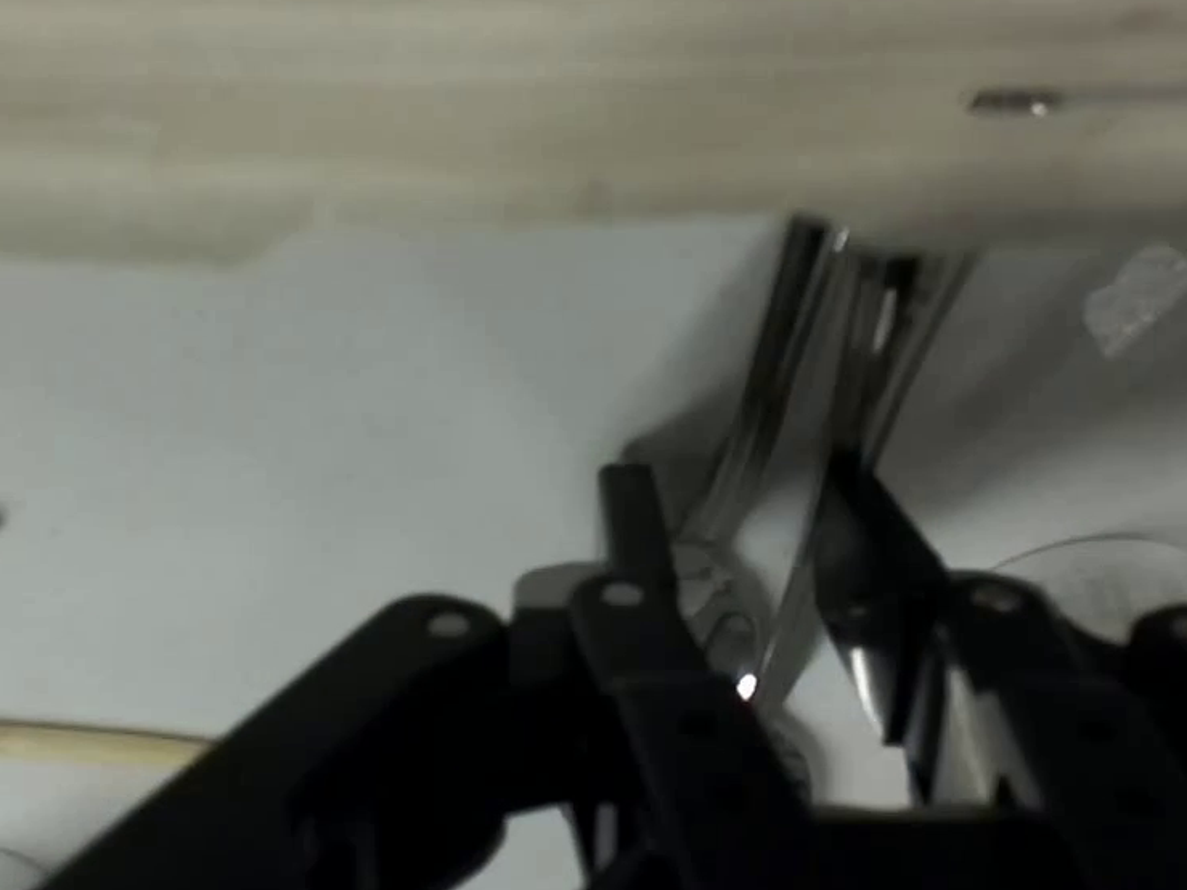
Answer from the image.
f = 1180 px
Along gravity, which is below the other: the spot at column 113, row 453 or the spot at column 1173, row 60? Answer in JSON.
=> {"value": "spot at column 113, row 453"}
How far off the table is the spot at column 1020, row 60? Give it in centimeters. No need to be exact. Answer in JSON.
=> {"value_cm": 6}
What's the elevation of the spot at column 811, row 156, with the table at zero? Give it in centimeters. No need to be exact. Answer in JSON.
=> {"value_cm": 6}
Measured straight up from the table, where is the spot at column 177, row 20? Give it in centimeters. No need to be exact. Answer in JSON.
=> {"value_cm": 5}
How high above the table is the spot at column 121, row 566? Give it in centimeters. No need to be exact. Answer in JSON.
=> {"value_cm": 0}
